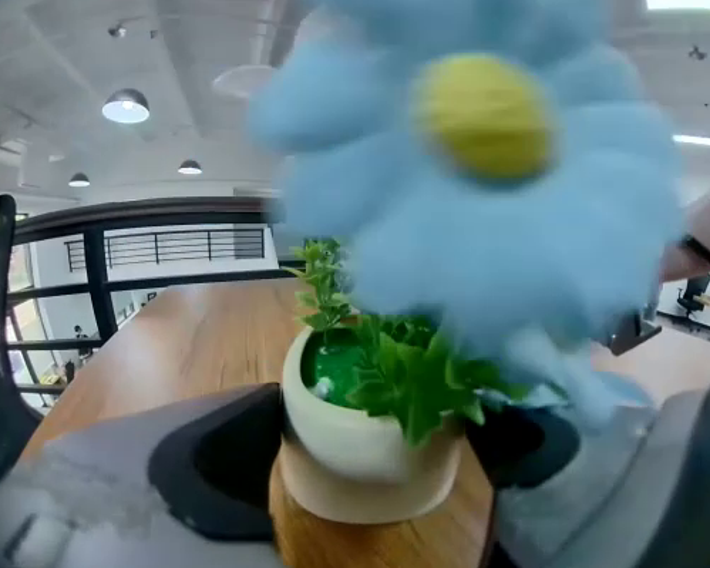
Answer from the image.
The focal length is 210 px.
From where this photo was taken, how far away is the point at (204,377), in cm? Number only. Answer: 18.4
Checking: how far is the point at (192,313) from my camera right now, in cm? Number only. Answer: 32.4
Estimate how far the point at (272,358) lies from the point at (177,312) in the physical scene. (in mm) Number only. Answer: 240
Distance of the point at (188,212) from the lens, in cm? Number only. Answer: 50.6
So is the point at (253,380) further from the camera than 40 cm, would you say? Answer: Nope.
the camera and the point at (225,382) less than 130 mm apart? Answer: Nope.
